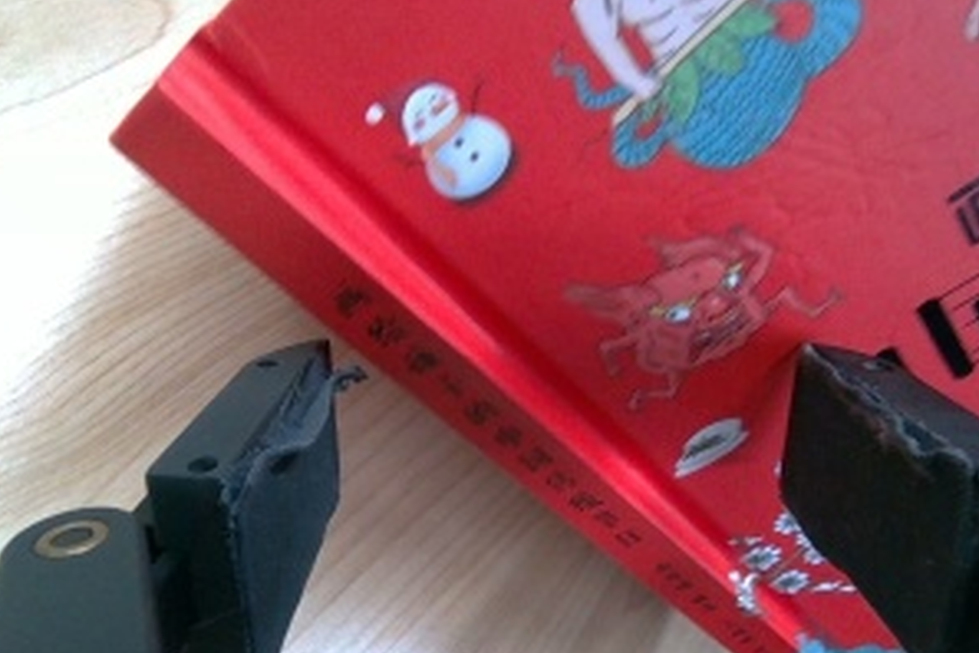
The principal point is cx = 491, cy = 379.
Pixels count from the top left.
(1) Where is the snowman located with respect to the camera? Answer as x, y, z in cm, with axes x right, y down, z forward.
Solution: (-0.4, -2.8, 8.5)
